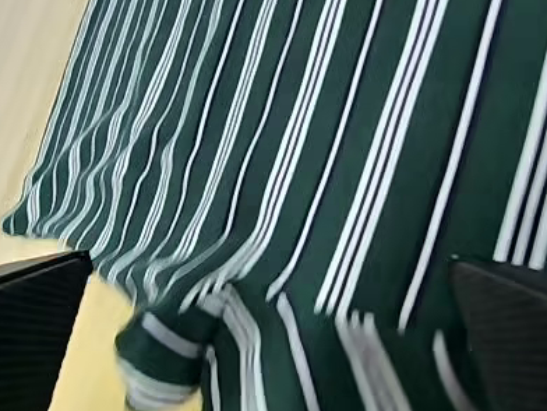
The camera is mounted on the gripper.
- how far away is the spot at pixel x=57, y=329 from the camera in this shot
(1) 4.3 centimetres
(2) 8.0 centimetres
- (2)
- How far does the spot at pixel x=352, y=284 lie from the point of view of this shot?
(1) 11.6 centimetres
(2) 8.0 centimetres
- (1)
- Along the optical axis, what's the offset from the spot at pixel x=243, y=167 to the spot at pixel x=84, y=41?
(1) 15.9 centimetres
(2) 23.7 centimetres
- (1)
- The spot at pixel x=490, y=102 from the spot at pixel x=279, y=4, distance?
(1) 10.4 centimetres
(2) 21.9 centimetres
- (1)
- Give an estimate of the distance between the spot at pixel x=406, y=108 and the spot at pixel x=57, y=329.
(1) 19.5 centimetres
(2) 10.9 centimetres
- (2)
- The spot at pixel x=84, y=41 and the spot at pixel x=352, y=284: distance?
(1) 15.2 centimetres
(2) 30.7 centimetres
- (2)
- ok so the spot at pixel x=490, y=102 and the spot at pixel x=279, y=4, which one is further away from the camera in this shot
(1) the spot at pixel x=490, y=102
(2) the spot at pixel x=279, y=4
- (2)
